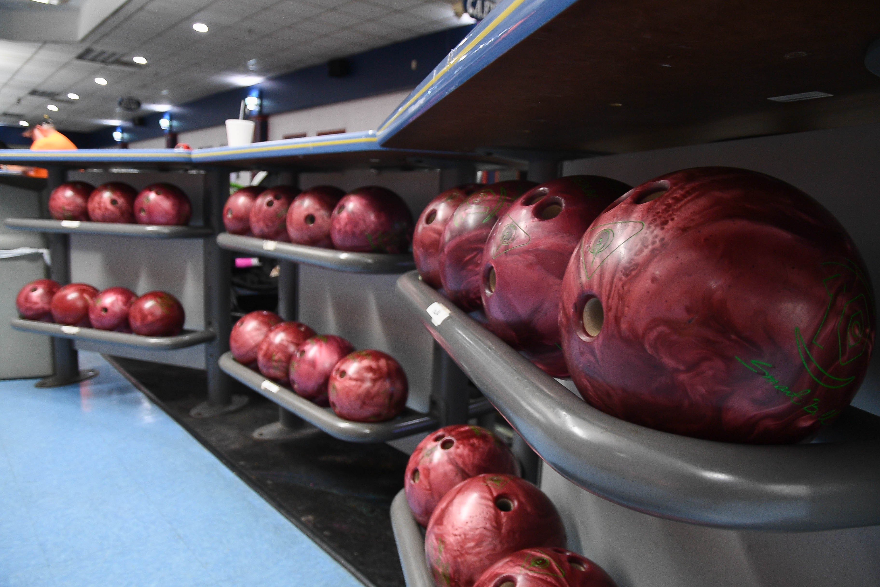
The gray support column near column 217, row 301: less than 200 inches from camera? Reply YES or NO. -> YES
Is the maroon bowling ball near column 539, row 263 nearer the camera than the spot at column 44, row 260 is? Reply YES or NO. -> YES
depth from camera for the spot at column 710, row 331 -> Estimated at 24.8 inches.
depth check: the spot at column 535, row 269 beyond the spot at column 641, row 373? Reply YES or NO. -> YES
